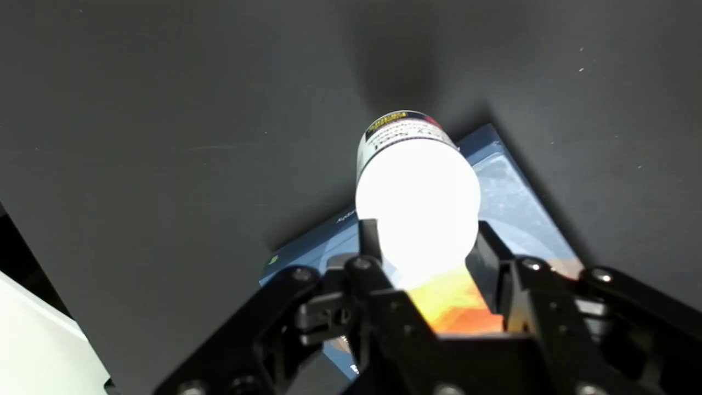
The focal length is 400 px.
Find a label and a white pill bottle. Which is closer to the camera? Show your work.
Label: at (403, 125), depth ≈ 19.3 cm
White pill bottle: at (418, 187), depth ≈ 16.2 cm
Comparison: 16.2 < 19.3
Closer: white pill bottle
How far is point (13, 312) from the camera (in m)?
0.886
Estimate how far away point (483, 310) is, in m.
0.324
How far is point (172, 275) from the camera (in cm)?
43.9
